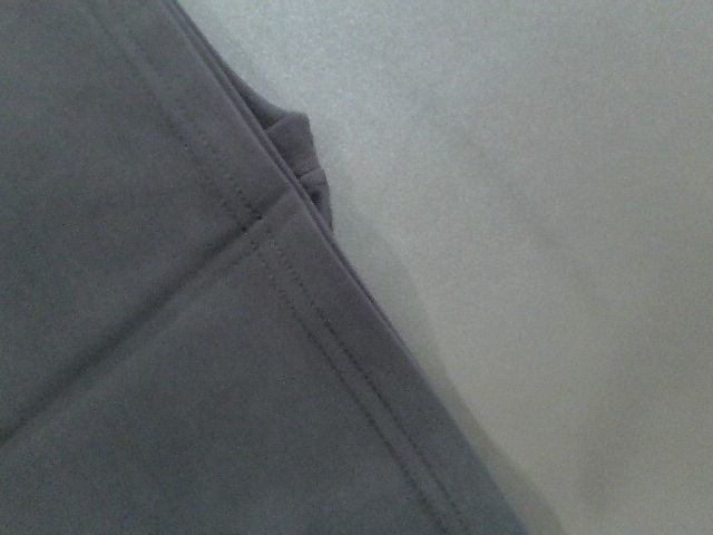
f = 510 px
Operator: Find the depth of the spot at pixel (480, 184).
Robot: 16.5 cm
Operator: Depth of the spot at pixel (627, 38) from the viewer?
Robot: 16.7 cm
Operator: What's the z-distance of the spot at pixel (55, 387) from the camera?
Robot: 16.1 cm
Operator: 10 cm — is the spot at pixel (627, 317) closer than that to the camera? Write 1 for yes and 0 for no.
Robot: 0
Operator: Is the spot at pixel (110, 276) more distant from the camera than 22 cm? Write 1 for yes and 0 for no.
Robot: 0
